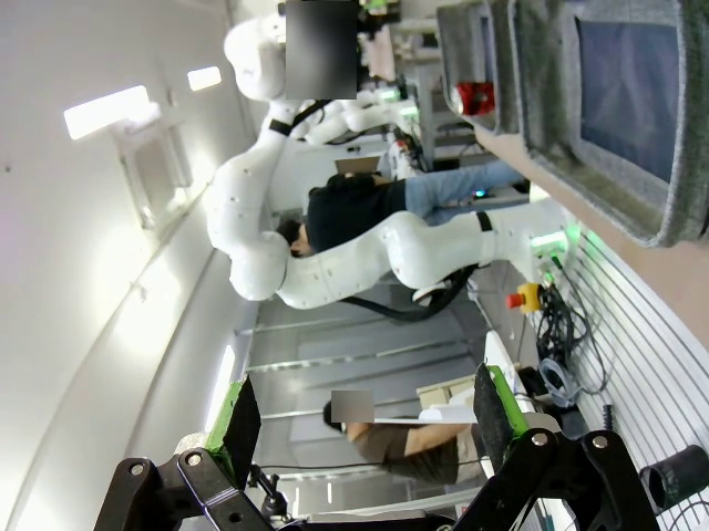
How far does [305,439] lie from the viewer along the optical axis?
3.317m

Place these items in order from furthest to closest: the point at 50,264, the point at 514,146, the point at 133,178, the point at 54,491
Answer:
the point at 133,178 → the point at 50,264 → the point at 54,491 → the point at 514,146

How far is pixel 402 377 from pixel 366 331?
0.679 m

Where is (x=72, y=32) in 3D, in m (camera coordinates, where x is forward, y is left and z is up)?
(1.718, 1.690, 1.488)

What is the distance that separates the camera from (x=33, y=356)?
142.3 centimetres

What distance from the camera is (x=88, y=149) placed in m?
1.966

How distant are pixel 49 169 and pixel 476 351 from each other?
12.264ft

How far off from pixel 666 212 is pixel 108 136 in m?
2.761

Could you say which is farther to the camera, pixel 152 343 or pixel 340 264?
pixel 152 343

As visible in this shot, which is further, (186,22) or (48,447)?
(186,22)

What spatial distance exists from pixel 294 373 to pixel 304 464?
90.3 cm

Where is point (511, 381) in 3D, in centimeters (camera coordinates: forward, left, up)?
(99.1, -42.4, -27.5)

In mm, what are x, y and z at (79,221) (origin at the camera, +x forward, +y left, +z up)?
(1866, 1479, 300)

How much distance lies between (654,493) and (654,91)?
53.6 cm

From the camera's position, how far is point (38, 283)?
1.520 m

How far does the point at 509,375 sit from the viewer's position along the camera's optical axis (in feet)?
3.300

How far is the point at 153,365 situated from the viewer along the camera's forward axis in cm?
239.2

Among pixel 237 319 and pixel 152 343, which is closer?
pixel 152 343

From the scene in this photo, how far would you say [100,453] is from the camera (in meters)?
1.718

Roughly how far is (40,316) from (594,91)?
6.921 feet

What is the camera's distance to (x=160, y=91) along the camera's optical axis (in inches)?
113.82

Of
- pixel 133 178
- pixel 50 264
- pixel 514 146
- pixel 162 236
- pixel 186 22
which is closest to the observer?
pixel 514 146

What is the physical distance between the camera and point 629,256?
399 mm
